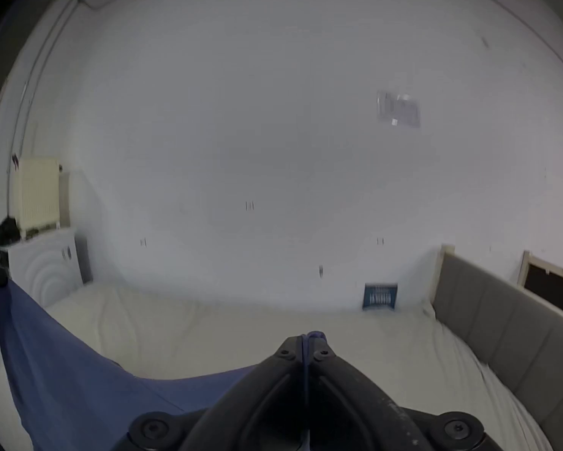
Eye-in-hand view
Input: Is the spot at pixel (429, 225) nearer the camera than the spot at pixel (467, 319), or is it the reverse? Reply in plain English.
Output: The spot at pixel (467, 319), it seems.
Input: Estimate the camera's range to the spot at pixel (198, 198). Reply in plain English.
Output: Roughly 994 mm.
Input: The spot at pixel (458, 323) further away than the spot at pixel (487, 269)? Yes or no?
Output: No
